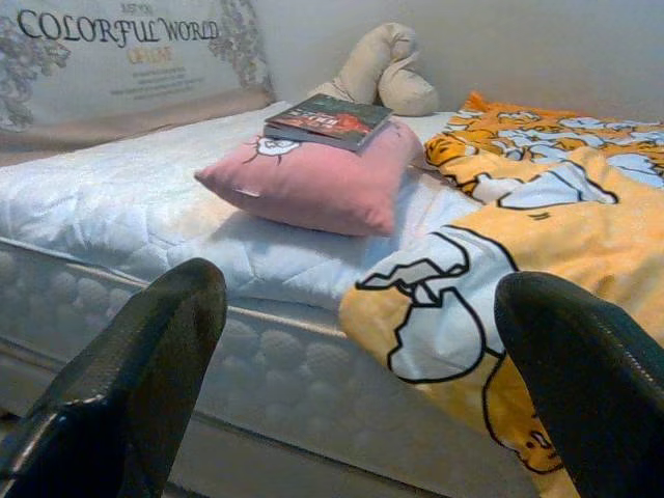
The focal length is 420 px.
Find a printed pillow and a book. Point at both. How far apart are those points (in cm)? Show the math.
Printed pillow: pixel (301, 184), depth: about 53.8 cm
Book: pixel (326, 119), depth: about 64.9 cm
Offset in the image plane: about 11.9 cm
Depth offset = 64.9 - 53.8 = 11.1 cm
Straight-line distance = sqrt(offset in the image plane^2 + depth offset^2) = sqrt(11.9^2 + 11.1^2) = 16.3 cm
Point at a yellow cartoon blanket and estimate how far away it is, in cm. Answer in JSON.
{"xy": [573, 212], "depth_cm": 51.0}
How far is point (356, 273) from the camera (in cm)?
52.2
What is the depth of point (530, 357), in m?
0.09
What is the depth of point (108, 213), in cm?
66.7
